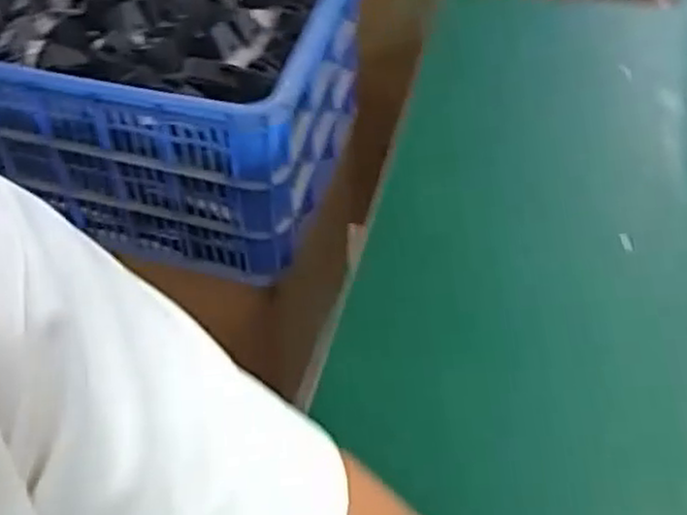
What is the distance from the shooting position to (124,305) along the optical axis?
275mm

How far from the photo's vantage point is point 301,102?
85.5cm

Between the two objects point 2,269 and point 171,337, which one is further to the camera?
point 171,337

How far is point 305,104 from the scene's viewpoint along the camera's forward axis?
87.5 centimetres

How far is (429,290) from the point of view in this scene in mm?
719

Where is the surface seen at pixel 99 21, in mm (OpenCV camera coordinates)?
(-320, -309, 930)

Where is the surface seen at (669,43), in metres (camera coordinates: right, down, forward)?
(0.316, -0.210, 0.731)

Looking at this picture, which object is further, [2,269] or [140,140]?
[140,140]

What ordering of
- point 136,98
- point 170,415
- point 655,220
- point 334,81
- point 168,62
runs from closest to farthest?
point 170,415
point 655,220
point 136,98
point 168,62
point 334,81

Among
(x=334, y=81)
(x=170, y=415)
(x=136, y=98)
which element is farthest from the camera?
(x=334, y=81)

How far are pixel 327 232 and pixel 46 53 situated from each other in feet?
1.387

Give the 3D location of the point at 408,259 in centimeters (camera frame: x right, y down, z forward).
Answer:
(6.1, 0.0, 73.5)

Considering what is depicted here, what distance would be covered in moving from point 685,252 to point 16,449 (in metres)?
0.582

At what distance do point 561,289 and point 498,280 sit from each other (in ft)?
0.181

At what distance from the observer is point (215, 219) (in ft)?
2.990

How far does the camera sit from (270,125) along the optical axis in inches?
29.44

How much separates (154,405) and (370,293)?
0.471 meters

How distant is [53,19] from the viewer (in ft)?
3.125

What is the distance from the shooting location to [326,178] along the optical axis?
1.095 metres

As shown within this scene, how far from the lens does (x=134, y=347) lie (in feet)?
0.879

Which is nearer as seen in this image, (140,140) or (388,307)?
(388,307)

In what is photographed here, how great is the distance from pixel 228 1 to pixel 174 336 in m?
0.771

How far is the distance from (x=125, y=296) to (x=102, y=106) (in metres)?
0.579
